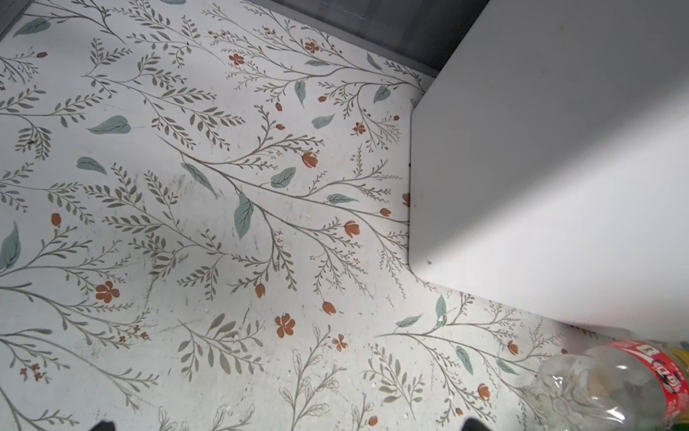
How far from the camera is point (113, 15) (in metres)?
0.32

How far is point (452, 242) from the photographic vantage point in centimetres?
27.4

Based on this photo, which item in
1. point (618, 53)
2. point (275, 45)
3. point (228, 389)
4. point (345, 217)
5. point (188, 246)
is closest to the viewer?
point (618, 53)

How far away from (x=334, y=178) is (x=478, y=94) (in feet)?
0.43

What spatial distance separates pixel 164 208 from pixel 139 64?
143 millimetres

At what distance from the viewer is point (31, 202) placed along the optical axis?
0.21m

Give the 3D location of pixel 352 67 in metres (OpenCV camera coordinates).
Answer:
(0.005, -0.157, 0.416)

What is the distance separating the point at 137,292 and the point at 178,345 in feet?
0.15

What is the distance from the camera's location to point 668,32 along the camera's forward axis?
17.3cm

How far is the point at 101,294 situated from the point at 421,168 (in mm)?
291

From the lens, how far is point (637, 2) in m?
0.19

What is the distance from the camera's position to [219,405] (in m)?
0.21

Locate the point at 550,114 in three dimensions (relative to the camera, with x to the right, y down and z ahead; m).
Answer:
(0.112, -0.052, 0.220)

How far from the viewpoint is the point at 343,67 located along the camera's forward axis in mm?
410

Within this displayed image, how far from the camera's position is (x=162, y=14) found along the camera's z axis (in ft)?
1.11

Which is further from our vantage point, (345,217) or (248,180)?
(345,217)

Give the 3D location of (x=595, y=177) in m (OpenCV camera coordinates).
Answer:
(0.120, -0.016, 0.195)

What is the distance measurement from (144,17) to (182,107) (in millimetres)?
109

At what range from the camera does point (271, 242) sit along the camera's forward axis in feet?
0.92

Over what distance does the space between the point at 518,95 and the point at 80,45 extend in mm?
355

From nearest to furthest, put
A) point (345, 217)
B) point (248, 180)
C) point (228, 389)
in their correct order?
point (228, 389) → point (248, 180) → point (345, 217)

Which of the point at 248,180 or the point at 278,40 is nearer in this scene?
the point at 248,180

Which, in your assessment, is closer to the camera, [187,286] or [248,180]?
[187,286]
